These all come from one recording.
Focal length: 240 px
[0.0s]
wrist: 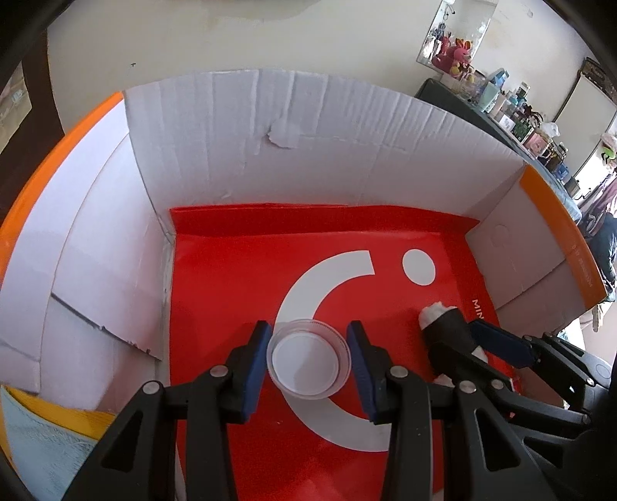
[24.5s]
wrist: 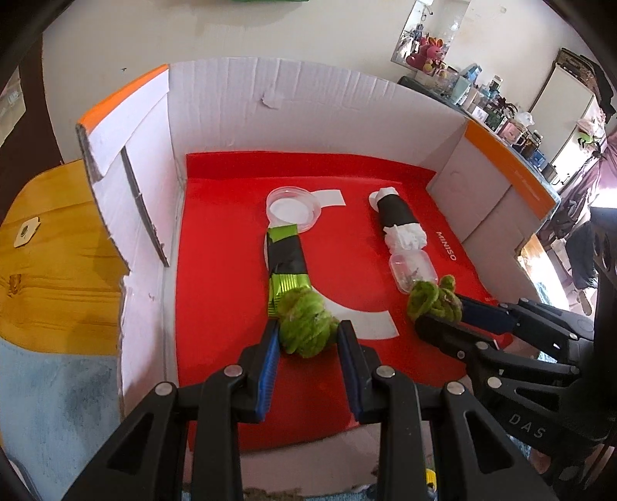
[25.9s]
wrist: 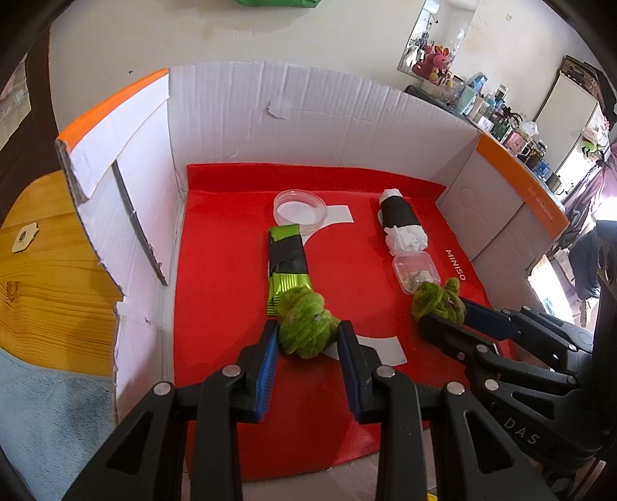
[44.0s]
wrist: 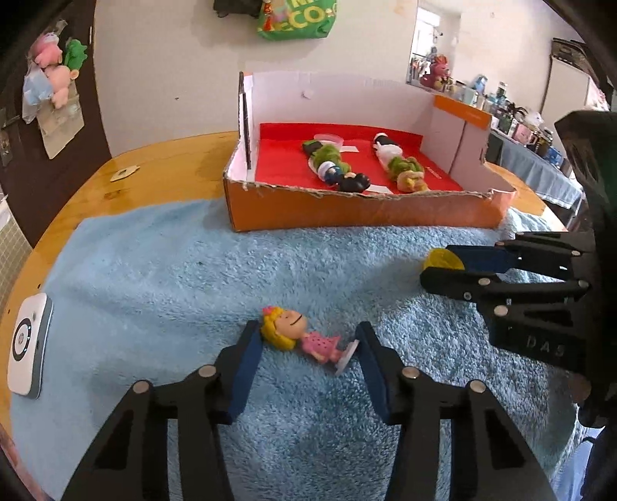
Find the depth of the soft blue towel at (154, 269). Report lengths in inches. 5.5 inches.
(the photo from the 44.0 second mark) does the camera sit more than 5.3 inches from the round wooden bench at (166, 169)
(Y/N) Y.
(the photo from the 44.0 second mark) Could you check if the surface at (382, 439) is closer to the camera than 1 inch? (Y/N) N.
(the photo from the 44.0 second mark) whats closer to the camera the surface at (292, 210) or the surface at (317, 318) The surface at (317, 318).
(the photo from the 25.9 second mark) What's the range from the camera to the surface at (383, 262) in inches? 6.6 inches.
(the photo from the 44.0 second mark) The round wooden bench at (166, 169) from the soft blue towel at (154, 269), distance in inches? 7.6 inches.
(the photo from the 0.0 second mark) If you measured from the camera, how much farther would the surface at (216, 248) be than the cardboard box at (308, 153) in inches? 1.1 inches.
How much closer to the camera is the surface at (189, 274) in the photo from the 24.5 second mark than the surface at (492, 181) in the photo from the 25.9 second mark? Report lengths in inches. 1.1 inches.
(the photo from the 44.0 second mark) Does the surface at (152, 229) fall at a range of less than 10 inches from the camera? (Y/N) Y.
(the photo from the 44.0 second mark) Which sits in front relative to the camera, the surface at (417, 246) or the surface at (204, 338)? The surface at (204, 338).
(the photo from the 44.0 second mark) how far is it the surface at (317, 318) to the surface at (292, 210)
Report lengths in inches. 2.8 inches.
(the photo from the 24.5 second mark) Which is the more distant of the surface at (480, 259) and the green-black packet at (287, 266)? The surface at (480, 259).
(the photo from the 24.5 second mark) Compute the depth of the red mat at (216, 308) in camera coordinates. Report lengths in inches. 4.9 inches.
